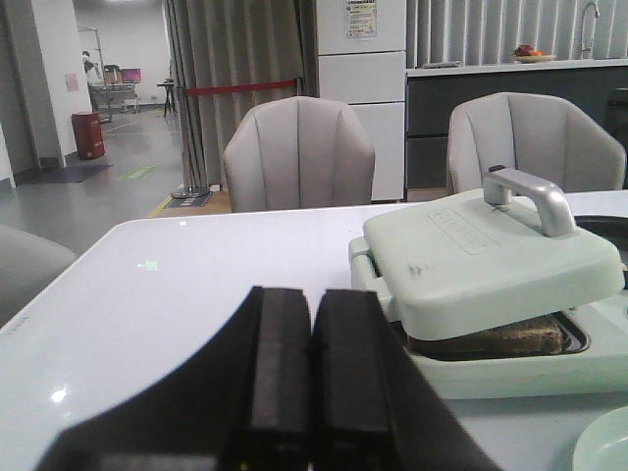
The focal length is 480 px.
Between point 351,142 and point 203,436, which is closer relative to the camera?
point 203,436

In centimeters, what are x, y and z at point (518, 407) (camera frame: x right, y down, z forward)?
(16.4, 15.7, 39.2)

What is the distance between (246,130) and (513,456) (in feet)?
4.375

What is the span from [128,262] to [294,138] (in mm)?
981

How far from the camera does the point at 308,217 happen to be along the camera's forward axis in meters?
0.900

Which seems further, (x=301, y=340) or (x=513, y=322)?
(x=513, y=322)

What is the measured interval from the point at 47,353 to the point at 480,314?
0.433 metres

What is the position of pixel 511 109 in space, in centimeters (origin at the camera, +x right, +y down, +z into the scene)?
(58.0, -30.7, 142.7)

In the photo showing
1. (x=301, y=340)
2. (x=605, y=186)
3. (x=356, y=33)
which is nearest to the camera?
(x=301, y=340)

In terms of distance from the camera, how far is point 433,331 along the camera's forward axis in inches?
13.82

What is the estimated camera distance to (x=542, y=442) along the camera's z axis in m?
0.356

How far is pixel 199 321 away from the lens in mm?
553

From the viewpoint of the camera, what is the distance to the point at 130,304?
1.971ft

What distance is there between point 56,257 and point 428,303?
0.618 metres

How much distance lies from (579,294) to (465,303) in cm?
8.1

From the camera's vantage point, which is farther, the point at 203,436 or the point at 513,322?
the point at 513,322

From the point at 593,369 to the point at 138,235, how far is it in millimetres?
716

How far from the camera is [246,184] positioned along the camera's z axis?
1557mm

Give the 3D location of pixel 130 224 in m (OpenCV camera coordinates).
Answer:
(-0.349, 0.020, 0.913)

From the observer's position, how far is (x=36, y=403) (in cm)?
42.8

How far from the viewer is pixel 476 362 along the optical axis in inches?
14.01

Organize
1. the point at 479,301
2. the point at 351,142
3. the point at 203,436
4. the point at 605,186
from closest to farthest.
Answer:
the point at 203,436 < the point at 479,301 < the point at 605,186 < the point at 351,142

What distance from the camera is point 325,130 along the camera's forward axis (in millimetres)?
1615
